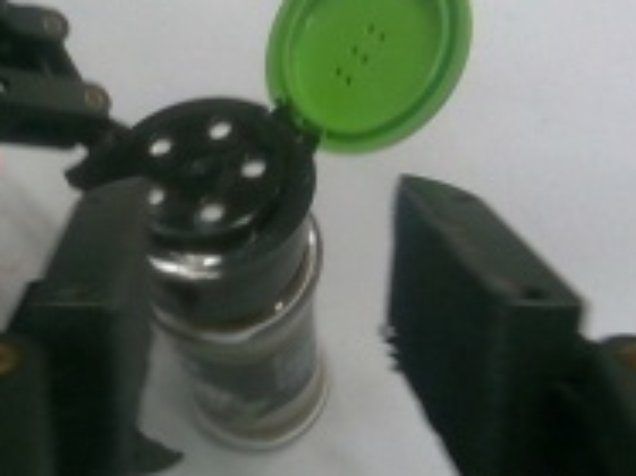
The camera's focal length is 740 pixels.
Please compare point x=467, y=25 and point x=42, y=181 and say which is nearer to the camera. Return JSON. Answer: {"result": "point x=467, y=25"}
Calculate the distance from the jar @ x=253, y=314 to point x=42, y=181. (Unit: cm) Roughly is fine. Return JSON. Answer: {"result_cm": 15}
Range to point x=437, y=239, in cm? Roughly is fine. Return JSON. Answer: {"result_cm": 9}
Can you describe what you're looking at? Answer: A clear container with a black perforated top and a green flip lid stands on a pale surface between dark gripper fingers, with another dark jointed part reaching in at the upper left.
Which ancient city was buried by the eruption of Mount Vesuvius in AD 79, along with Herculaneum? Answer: Pompeii.
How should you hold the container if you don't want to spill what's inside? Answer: Grip the body gently and keep it upright.
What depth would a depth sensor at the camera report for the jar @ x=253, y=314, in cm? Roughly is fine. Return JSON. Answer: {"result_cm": 14}
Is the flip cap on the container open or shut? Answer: The flip cap is open.
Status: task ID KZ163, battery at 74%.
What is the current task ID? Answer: It's KZ163.
